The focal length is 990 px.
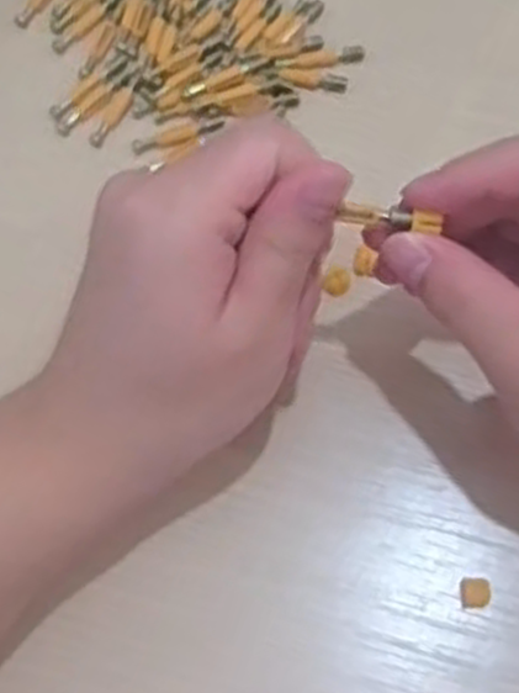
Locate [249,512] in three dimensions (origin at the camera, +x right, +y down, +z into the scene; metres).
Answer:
(-0.003, 0.062, 0.369)

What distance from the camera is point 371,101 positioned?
1.399ft

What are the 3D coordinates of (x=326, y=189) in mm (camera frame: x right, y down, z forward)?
(20, -45, 286)

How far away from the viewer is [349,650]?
351 millimetres

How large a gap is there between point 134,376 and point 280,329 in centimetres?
4.6

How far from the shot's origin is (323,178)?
0.284 meters

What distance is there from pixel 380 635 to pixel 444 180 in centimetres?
16.5

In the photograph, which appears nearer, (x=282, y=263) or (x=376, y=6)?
(x=282, y=263)

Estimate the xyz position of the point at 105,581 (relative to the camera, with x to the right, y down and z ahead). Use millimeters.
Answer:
(-56, 87, 368)

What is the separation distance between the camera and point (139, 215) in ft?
0.932

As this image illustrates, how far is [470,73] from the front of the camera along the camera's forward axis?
0.428 m

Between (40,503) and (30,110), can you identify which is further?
(30,110)

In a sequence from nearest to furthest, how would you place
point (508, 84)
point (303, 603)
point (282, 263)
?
point (282, 263), point (303, 603), point (508, 84)

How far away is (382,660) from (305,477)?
72 mm

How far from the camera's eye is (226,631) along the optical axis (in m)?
0.356

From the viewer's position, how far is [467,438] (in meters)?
0.376

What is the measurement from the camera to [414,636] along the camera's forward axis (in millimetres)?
350

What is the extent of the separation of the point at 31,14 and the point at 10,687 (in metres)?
0.286

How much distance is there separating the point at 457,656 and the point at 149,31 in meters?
0.290

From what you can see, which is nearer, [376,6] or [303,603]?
[303,603]

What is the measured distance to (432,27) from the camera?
0.437 m

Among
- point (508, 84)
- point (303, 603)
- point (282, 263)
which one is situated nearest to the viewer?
point (282, 263)

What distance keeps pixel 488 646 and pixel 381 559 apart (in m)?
0.049
